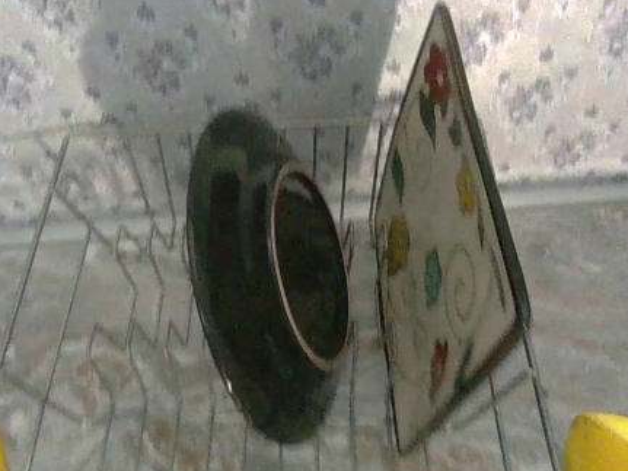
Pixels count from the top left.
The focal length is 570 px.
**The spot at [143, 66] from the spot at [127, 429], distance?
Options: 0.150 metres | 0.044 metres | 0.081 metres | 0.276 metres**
0.276 metres

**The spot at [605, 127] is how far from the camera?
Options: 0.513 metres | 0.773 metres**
0.513 metres

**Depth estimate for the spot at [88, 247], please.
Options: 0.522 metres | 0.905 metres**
0.522 metres

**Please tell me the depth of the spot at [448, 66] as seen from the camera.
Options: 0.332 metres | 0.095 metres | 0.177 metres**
0.332 metres

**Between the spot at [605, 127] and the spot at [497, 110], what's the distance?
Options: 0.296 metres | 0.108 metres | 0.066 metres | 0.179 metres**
0.108 metres

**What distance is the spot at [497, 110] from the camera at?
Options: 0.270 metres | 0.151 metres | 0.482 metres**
0.482 metres

